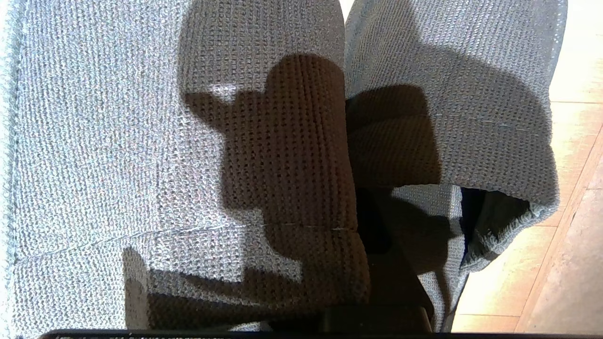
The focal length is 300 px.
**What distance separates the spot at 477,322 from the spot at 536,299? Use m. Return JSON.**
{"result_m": 0.108}

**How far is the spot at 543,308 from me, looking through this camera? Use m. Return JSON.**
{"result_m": 0.548}

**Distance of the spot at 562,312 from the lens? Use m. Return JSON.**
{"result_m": 0.552}

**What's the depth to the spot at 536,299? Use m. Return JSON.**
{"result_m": 0.541}

